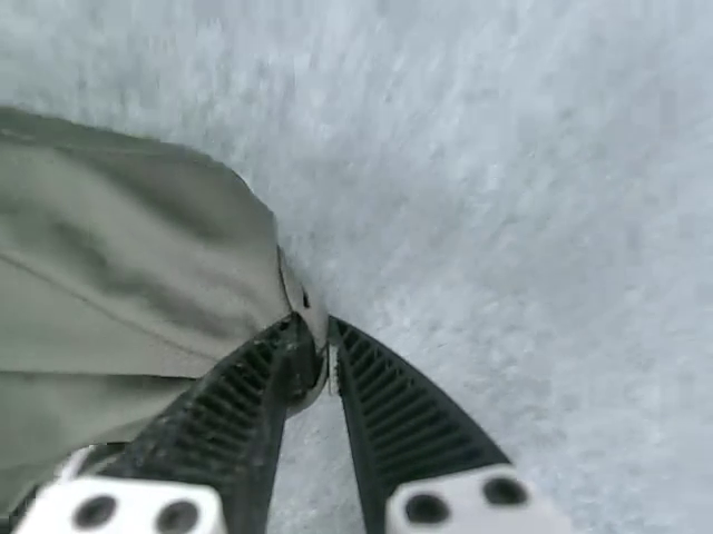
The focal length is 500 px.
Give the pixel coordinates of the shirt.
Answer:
(124,267)

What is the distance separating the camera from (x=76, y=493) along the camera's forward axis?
7.4 centimetres

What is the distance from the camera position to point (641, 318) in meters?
0.257

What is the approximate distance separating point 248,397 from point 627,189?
0.220 meters

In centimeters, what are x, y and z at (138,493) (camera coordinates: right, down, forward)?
(-3.1, 3.4, 7.5)

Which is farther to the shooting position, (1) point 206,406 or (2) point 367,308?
(2) point 367,308

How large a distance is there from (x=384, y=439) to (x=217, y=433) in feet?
0.099

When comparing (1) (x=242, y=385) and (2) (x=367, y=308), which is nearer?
(1) (x=242, y=385)

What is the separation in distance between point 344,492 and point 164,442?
0.568ft

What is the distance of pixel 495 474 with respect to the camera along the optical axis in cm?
7.9

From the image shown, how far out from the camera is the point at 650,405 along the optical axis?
0.867 ft

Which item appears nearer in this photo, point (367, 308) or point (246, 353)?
point (246, 353)

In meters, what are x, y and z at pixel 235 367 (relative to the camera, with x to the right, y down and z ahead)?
(-0.024, 0.023, 0.108)

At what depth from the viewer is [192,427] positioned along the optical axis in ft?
0.299

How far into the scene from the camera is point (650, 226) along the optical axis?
0.252m

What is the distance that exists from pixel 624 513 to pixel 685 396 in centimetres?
7.1

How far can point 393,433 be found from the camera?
0.093 m

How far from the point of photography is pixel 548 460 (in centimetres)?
26.1
